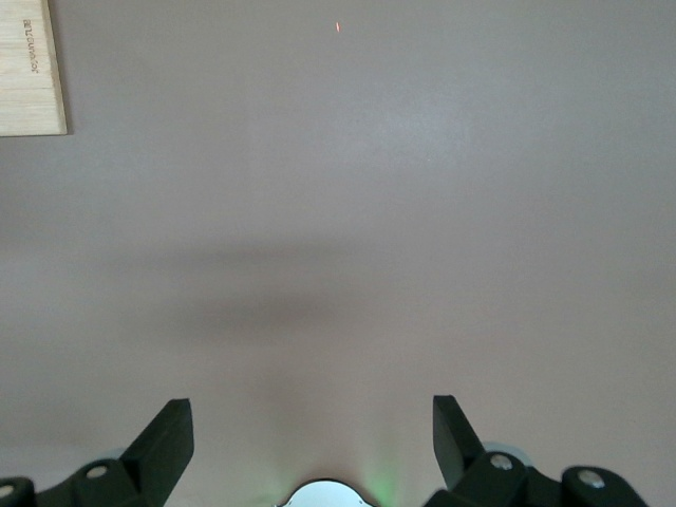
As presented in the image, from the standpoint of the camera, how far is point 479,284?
0.639 m

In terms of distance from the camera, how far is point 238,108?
1.966 feet

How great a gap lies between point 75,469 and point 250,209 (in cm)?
57.4

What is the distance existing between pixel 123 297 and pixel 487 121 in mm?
629

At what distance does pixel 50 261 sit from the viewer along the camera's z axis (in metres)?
0.653

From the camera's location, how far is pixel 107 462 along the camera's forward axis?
10.9 cm

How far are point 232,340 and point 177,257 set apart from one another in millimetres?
161

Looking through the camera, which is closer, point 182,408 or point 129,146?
point 182,408

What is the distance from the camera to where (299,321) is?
0.659 metres

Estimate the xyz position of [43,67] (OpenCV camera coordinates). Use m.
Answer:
(-0.436, -0.276, 0.595)

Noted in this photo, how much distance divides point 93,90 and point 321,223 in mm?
391

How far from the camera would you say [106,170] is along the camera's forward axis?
0.623 meters

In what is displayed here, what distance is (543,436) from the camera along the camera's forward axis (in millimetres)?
685

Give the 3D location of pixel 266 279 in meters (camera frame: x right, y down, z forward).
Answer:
(-0.117, 0.038, 0.647)

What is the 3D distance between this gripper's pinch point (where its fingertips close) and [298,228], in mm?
481

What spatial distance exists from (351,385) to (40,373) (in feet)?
1.740

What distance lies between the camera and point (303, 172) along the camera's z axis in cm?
61.4

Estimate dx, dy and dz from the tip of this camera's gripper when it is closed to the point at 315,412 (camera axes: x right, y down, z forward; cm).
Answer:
(-3.2, 20.6, 52.6)

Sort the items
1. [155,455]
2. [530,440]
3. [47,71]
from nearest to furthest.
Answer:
1. [155,455]
2. [47,71]
3. [530,440]

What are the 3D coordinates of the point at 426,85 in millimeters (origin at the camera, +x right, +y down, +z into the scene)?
(123, -245, 585)

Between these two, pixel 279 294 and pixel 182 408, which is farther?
pixel 279 294

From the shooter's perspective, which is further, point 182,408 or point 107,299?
point 107,299

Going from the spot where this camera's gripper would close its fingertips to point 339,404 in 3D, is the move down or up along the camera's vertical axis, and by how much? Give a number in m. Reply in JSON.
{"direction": "down", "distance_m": 0.190}

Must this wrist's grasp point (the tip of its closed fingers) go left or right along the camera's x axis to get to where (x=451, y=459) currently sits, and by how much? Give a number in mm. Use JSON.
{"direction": "right", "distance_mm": 45}

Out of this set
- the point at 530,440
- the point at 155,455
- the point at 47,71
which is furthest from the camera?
the point at 530,440

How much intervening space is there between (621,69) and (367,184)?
15.46 inches

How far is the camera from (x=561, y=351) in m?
0.655
